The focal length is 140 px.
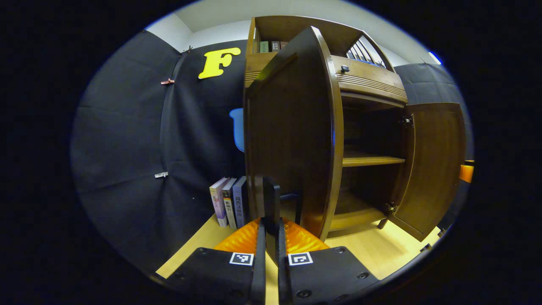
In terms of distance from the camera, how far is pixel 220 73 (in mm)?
702

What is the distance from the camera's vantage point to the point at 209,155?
2.638 ft

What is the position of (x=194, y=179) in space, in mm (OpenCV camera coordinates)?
(-529, 197, 817)

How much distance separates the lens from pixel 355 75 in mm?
283

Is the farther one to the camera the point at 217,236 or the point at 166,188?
the point at 166,188

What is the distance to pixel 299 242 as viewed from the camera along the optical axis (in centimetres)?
7.8

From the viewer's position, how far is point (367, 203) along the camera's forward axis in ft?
1.684

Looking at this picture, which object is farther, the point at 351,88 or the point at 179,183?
the point at 179,183

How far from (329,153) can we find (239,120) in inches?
29.01

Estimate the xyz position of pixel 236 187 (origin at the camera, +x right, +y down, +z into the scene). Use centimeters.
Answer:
(-13.9, 15.5, 52.9)

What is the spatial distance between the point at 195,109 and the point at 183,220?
927 millimetres

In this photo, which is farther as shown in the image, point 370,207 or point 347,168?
point 347,168

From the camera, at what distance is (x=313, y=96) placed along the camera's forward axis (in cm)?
11.1

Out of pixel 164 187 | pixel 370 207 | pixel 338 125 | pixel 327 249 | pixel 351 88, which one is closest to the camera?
pixel 327 249

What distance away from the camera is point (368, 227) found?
1.402ft

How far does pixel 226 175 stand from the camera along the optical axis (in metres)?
0.835

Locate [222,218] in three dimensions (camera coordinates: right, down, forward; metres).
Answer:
(-0.232, 0.348, 0.552)

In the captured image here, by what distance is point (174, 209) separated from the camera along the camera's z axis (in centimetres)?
73.7

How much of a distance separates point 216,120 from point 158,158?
1.590 feet

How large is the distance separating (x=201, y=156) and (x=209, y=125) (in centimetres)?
23.1

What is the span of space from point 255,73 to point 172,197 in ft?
3.249

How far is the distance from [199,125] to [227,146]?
24.6 centimetres

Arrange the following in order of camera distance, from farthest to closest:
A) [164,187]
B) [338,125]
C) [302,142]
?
[164,187] → [302,142] → [338,125]
